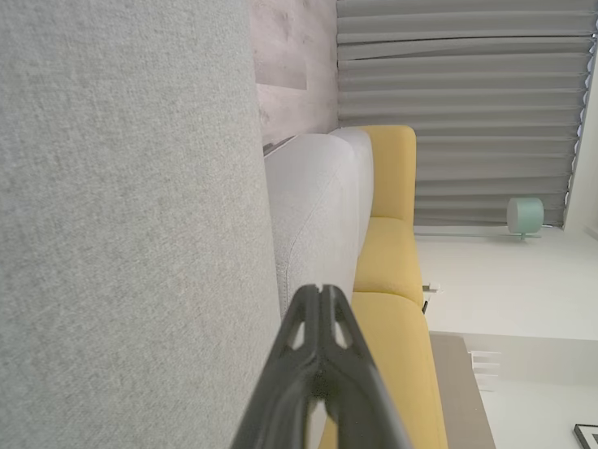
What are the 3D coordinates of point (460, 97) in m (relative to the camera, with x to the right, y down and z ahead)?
(1.344, -1.056, 3.349)

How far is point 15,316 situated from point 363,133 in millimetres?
2596

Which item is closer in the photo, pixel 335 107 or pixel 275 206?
pixel 275 206

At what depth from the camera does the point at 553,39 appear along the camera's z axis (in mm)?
3098

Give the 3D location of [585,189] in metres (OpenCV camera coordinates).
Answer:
(2.409, -0.297, 3.235)

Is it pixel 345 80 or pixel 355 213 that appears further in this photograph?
pixel 345 80

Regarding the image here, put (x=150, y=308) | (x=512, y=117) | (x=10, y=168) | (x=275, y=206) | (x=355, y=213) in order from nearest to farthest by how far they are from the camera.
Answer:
(x=10, y=168)
(x=150, y=308)
(x=275, y=206)
(x=355, y=213)
(x=512, y=117)

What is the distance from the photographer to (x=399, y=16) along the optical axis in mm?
3294

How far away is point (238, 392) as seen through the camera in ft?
0.89

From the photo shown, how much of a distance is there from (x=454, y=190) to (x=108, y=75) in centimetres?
371.4

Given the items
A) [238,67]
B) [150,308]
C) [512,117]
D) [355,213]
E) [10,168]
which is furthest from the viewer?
[512,117]

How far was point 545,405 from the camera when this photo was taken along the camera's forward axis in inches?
67.45

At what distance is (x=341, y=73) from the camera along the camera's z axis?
137.81 inches

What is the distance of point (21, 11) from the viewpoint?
0.12 metres

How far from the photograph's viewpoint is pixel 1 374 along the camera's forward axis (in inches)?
4.41

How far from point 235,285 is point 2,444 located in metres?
0.17

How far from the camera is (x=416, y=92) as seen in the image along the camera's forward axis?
3.42 meters

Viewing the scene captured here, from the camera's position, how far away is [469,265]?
8.988 ft

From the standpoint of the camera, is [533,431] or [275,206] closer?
[275,206]

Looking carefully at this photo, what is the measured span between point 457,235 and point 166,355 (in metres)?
3.50

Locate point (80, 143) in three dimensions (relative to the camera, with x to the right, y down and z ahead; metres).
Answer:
(-0.077, -0.028, 0.145)

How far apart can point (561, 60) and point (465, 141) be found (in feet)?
3.01

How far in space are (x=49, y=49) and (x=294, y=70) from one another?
6.582 feet
